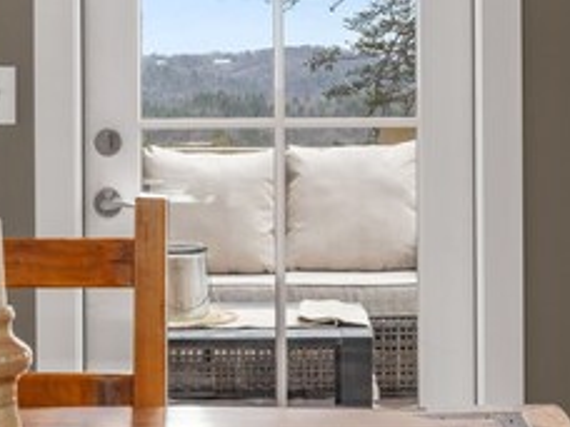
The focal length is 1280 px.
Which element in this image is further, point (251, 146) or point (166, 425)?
point (251, 146)

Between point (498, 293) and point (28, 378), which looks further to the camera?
point (498, 293)

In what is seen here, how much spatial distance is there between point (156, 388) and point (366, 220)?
114cm

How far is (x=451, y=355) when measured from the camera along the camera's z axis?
2835mm

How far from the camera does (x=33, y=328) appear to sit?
8.96 ft

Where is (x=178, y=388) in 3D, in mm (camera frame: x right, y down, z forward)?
(-230, 376, 2828)

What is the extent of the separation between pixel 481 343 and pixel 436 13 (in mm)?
713

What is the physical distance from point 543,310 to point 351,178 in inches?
19.5

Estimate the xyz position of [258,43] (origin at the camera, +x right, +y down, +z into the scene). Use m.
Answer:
(-0.06, -0.37, 2.80)

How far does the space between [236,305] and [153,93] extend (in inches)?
19.6

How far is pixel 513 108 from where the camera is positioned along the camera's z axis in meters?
2.70

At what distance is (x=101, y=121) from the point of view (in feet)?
9.17

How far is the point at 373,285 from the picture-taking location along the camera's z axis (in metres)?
2.84

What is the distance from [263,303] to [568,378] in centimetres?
66

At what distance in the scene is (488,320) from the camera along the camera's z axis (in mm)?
2731

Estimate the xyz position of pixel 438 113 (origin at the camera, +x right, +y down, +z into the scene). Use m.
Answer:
(0.33, -0.22, 2.79)

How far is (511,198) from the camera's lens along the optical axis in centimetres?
271

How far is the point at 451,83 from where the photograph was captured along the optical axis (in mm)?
2776

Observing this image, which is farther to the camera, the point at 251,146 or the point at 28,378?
the point at 251,146

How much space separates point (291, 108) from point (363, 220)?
0.29m

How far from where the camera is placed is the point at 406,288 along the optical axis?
9.30 feet
